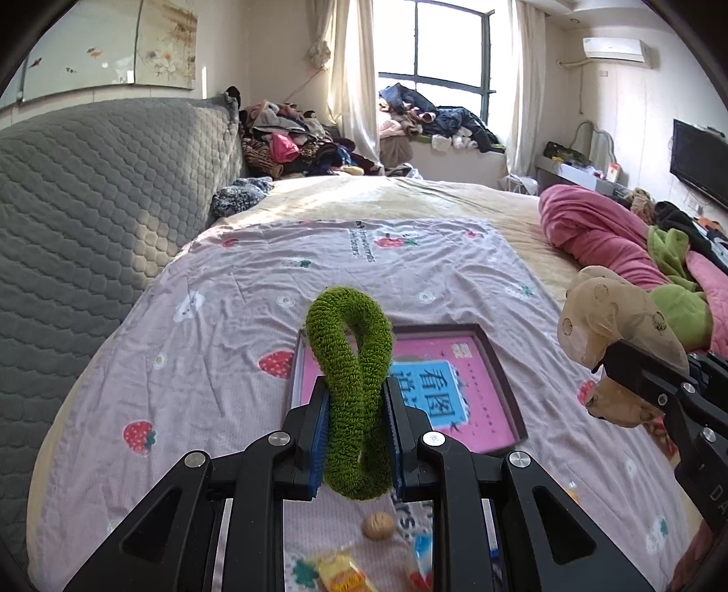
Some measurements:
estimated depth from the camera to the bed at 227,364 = 16.4 inches
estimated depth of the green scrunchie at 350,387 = 4.2 inches
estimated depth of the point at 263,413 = 14.0 inches
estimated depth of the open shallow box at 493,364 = 15.8 inches
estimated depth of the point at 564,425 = 12.3 inches
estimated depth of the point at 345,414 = 4.0 inches
